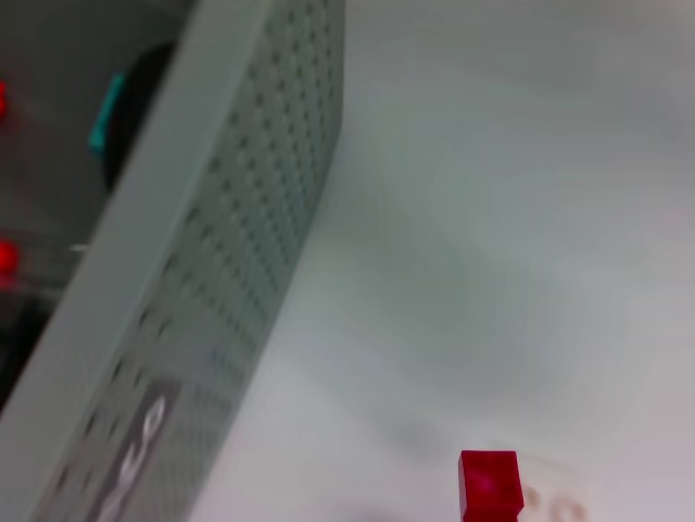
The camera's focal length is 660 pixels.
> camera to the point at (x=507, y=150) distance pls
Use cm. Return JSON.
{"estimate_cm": 27.6}
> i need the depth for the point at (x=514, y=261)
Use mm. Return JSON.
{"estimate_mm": 263}
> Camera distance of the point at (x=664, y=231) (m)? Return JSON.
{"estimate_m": 0.267}
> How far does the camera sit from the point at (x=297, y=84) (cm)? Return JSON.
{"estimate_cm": 16.9}
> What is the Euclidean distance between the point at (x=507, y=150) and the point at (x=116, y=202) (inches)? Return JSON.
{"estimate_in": 8.1}
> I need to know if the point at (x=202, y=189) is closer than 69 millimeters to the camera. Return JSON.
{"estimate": false}
